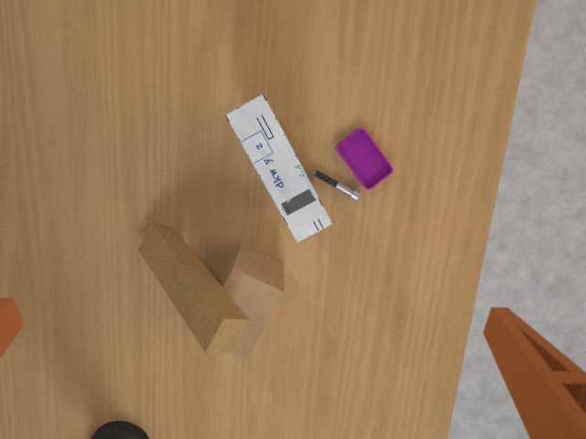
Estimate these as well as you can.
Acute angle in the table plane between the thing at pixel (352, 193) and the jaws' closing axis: 28°
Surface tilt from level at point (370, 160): 0°
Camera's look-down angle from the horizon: 77°
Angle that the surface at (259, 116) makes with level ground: 0°
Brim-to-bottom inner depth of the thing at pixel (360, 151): 1.0cm
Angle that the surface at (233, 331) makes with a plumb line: 50°
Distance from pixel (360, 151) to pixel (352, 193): 5.5cm
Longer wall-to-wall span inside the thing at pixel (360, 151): 6.7cm
